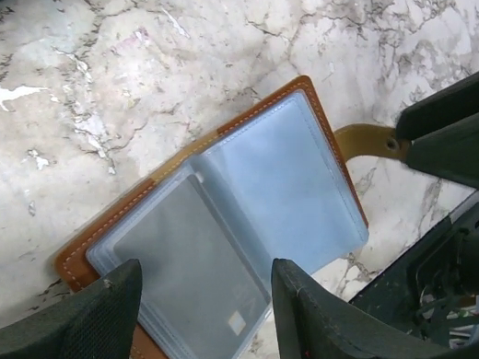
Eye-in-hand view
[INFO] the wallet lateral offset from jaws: Right: 0.7 inches.
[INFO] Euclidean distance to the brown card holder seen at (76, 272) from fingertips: 2.0 inches.
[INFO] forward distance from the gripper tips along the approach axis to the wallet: 2.2 inches.
